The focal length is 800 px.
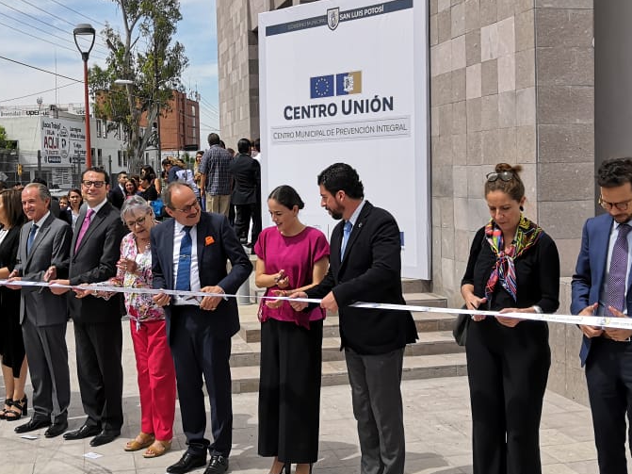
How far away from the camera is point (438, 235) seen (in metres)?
8.89

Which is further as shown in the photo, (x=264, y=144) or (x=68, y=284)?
(x=264, y=144)

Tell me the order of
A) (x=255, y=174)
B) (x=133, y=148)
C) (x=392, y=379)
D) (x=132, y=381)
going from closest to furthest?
(x=392, y=379) < (x=132, y=381) < (x=255, y=174) < (x=133, y=148)

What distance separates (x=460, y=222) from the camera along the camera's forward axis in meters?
8.41

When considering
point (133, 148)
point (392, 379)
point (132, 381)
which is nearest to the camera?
point (392, 379)

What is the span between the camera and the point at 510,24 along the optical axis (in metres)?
7.35

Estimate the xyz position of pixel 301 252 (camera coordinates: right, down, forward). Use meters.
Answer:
(-0.09, 0.09, 4.90)

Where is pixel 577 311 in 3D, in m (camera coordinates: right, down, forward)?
(1.33, 0.38, 4.23)

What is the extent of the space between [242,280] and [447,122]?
401 cm

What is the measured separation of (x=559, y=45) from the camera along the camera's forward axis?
7.07 meters

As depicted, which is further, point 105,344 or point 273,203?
point 105,344

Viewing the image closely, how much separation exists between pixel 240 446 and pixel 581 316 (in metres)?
2.90

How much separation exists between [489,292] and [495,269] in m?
0.12

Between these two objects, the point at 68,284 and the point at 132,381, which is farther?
the point at 132,381

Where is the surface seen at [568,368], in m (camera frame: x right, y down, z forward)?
(2.10, 1.10, 6.93)

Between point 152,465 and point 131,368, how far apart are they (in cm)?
308

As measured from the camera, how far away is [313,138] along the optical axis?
961 centimetres

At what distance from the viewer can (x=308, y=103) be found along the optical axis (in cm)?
966

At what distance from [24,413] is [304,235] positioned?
3.28 meters

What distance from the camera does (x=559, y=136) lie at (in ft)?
23.4

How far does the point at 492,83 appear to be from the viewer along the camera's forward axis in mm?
7699

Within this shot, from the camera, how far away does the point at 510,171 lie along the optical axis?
4.27m

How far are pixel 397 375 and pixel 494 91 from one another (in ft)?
12.7
